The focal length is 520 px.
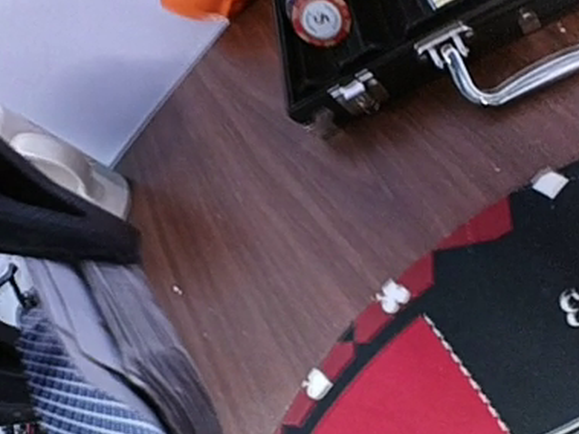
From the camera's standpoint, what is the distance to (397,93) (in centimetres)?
29.1

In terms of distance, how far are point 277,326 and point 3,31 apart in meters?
0.391

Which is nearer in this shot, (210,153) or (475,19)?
(475,19)

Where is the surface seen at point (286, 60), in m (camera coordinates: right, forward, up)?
(-0.001, 0.326, 0.101)

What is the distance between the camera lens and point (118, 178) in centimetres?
44.9

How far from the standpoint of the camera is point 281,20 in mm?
346

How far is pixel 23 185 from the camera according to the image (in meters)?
0.135

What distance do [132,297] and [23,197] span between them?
0.181 ft

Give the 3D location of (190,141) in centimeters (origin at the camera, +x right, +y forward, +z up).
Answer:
(-8.1, 42.0, 6.3)

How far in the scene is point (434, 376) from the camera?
22.2cm

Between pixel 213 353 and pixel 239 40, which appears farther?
pixel 239 40

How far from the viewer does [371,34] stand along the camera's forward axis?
31.0 cm

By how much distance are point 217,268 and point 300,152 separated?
0.094 meters

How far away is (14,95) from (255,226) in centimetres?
32.7

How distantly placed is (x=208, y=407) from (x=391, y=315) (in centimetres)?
16.6

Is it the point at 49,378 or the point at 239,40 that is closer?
the point at 49,378

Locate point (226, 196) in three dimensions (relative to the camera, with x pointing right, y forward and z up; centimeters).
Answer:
(-4.4, 36.3, 1.5)

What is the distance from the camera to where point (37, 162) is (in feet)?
1.119

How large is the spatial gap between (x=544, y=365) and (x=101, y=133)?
496mm

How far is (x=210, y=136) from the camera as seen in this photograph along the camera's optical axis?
0.404 m

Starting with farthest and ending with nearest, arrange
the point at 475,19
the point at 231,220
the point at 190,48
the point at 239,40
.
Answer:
the point at 190,48 → the point at 239,40 → the point at 231,220 → the point at 475,19

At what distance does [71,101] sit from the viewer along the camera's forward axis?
50.9cm

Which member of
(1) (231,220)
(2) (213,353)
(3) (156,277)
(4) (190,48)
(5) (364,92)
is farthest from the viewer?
(4) (190,48)
